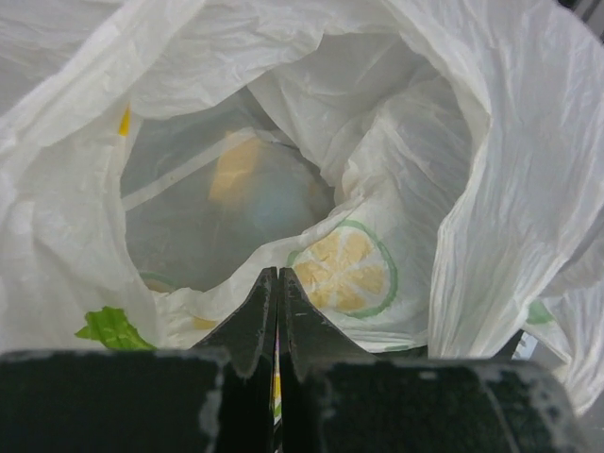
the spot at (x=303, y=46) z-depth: 15.4 centimeters.
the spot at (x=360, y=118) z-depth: 24.5 centimeters.
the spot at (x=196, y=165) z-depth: 26.9 centimeters.
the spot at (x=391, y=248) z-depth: 21.7 centimeters.
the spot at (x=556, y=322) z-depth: 17.0 centimeters.
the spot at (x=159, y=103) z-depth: 15.2 centimeters.
